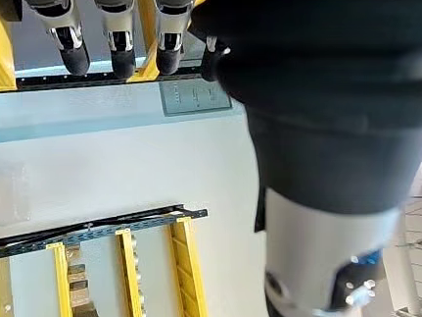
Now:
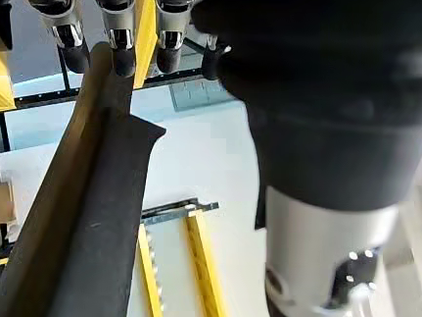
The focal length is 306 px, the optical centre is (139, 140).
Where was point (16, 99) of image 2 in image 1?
[18, 79]
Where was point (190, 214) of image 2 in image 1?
[178, 220]
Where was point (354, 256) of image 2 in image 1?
on the gripper
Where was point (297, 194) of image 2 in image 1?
on the gripper
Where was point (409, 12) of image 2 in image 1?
on the gripper
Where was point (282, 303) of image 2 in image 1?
on the gripper
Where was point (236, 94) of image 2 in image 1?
on the gripper
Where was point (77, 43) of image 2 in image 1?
on the gripper
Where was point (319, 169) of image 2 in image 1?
on the gripper
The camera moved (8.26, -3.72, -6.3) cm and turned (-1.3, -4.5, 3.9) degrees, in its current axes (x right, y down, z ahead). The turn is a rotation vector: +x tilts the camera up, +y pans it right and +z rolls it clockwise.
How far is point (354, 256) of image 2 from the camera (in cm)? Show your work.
In image 1: it moves with the camera, so can't triangulate
Estimated depth ≈ 6.6 cm
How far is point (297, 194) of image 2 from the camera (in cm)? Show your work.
In image 1: it moves with the camera, so can't triangulate
Estimated depth ≈ 6.7 cm
